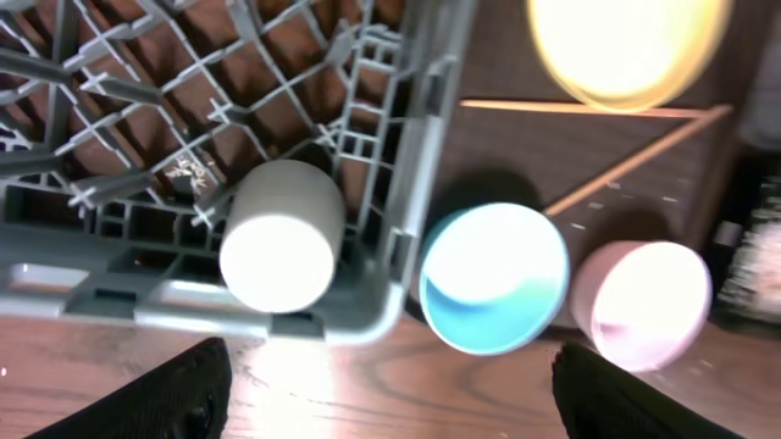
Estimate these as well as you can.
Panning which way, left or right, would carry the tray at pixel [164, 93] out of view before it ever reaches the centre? Right
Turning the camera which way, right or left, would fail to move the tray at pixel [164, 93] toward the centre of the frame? Right
